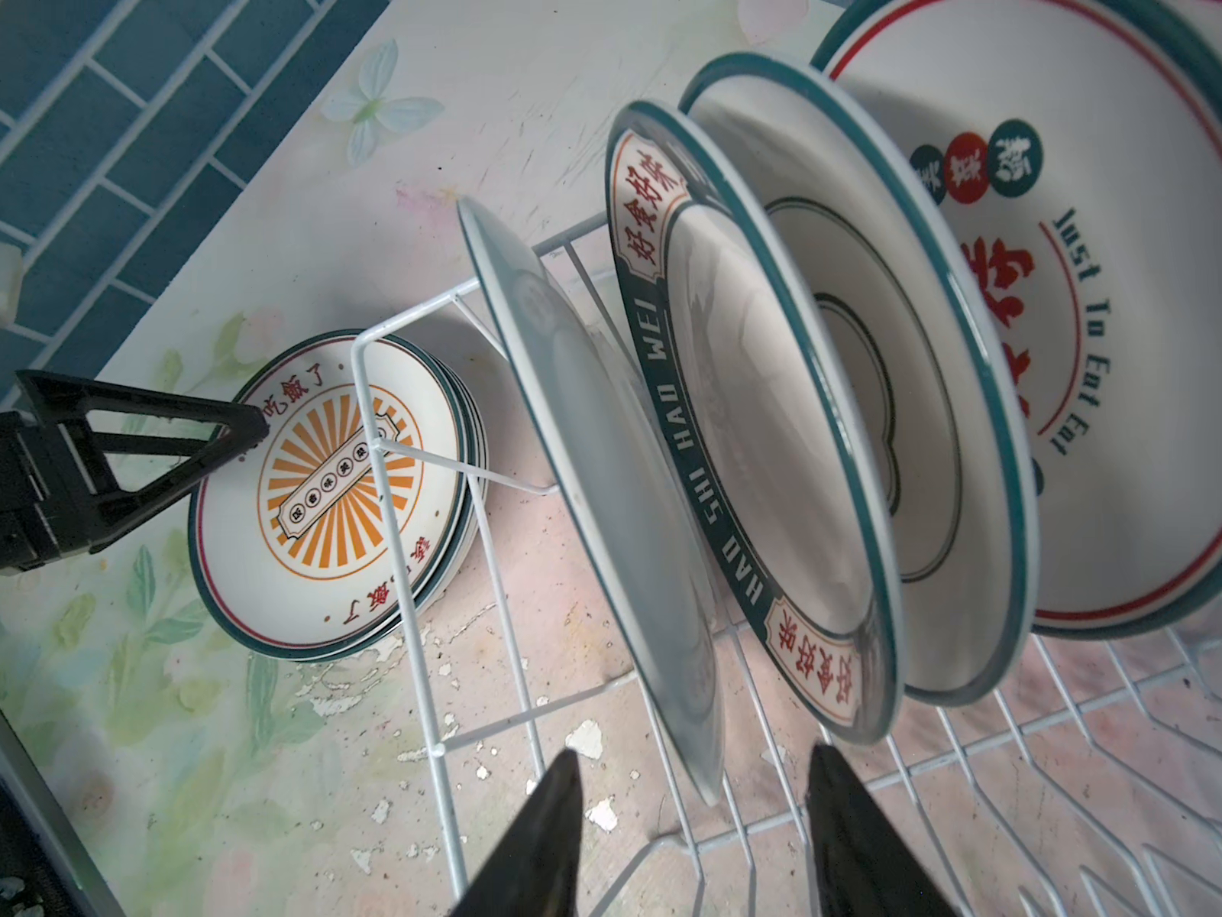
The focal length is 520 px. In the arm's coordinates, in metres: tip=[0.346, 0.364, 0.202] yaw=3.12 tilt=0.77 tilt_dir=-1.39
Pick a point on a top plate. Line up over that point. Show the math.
Top plate: at (1097, 160)
Going straight down, the gripper lands at: (702, 751)
Gap right in the image ≈ 0.093 m
Gap up in the image ≈ 0.118 m
Image right, in the arm's axes = (cos(yaw), sin(yaw)) = (cos(3.12), sin(3.12)) = (-1.000, 0.022)
Image up, in the arm's axes = (-sin(yaw), cos(yaw)) = (-0.022, -1.000)
Move = gap right × image right + gap up × image up = 0.093 × (-1.000, 0.022) + 0.118 × (-0.022, -1.000) = (-0.096, -0.116) m
New position = tip + move = (0.346, 0.364) + (-0.096, -0.116) = (0.250, 0.248) m
Distance to move = √((-0.096)² + (-0.116)²) = 0.151 m
Lined up before the move (within 0.02 m)? 0.151 ≥ 0.02, so no
